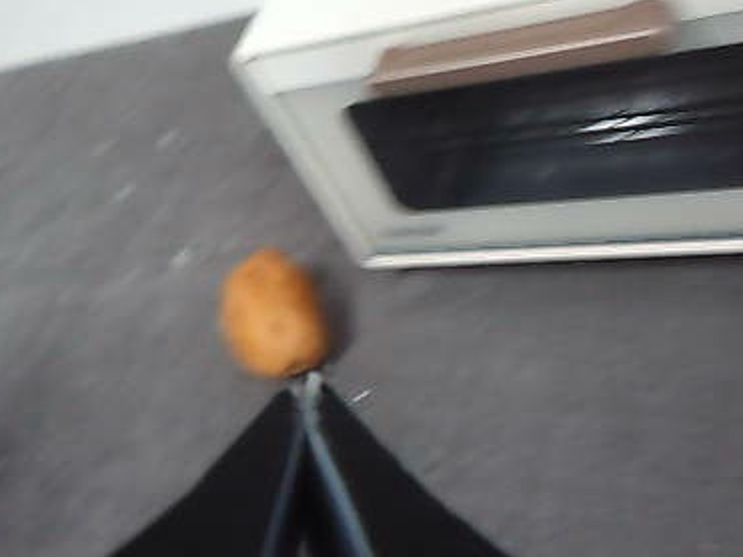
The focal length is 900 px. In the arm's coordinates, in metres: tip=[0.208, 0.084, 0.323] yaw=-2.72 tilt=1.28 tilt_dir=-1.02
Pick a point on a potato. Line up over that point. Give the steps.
Potato: at (271, 317)
Spot straight below the gripper: below the image
Offset right in the image ≈ -0.129 m
Offset up in the image ≈ 0.303 m
Image right, in the arm's axes = (cos(yaw), sin(yaw)) = (cos(-2.72), sin(-2.72)) = (-0.912, -0.409)
Image up, in the arm's axes = (-sin(yaw), cos(yaw)) = (0.409, -0.912)
Move = offset right * image right + offset up * image up = -0.129 * (-0.912, -0.409) + 0.303 * (0.409, -0.912) = (0.242, -0.224) m
New position = tip + move = (0.208, 0.084) + (0.242, -0.224) = (0.450, -0.140) m
Distance to move = sqrt(0.242^2 + (-0.224)^2) = 0.330 m
Lined up before the move (within 0.02 m)? 0.330 >= 0.02, so no
